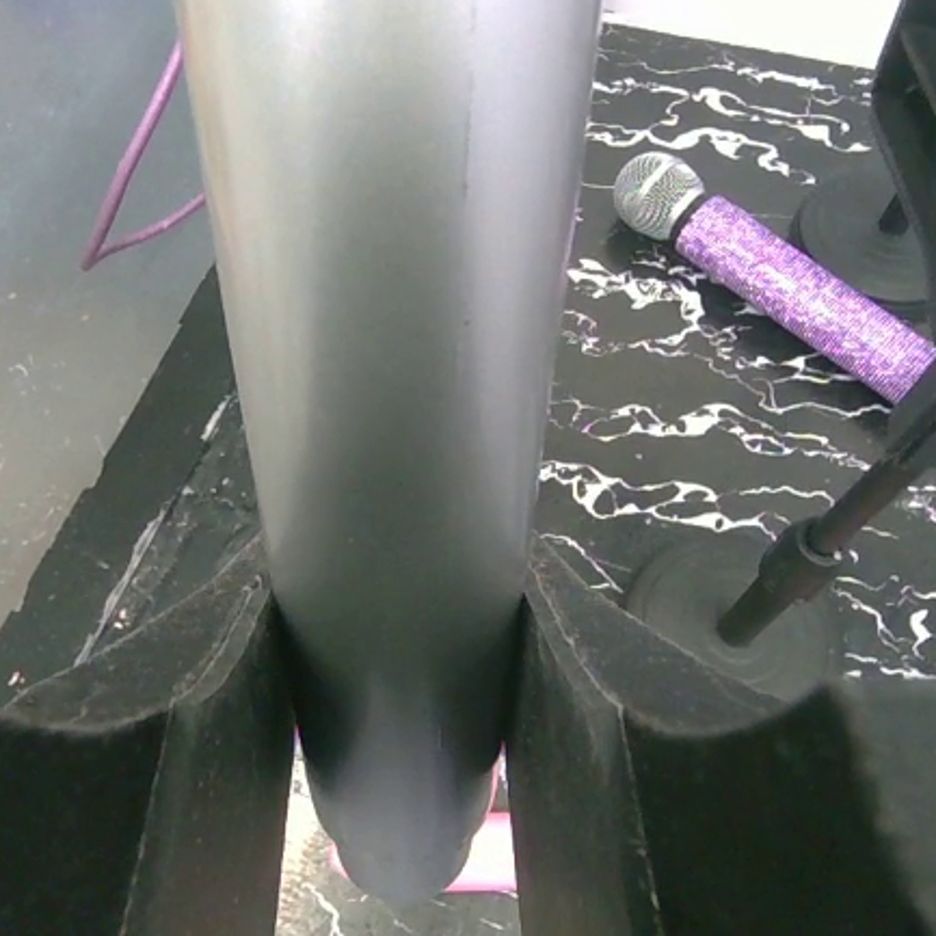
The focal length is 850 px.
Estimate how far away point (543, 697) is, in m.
0.095
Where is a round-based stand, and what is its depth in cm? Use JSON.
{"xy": [692, 580], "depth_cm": 44.8}
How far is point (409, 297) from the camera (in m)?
0.073
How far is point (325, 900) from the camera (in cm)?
39.6
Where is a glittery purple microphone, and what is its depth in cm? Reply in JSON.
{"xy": [658, 191], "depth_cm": 51.4}
